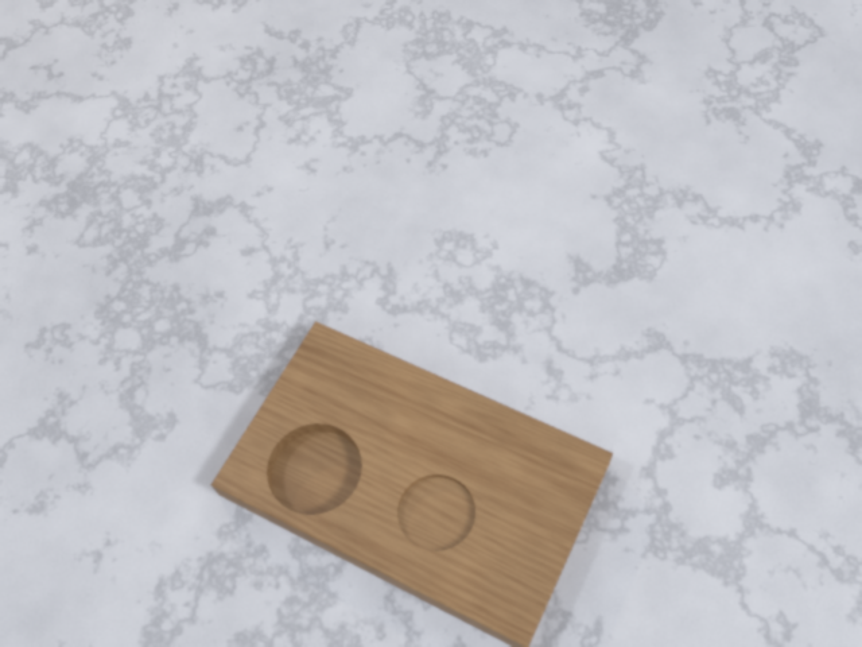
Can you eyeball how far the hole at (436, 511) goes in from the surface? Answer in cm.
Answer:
0.4
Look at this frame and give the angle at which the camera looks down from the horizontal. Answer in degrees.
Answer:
61
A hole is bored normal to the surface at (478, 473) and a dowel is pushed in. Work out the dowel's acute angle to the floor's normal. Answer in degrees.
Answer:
0
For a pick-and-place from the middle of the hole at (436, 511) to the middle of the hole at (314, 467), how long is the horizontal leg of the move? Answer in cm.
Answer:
5.3
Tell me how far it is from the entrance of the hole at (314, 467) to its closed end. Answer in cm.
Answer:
0.9
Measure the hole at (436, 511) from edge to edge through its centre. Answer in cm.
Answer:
3.1
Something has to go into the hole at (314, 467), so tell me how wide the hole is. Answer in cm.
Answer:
3.9
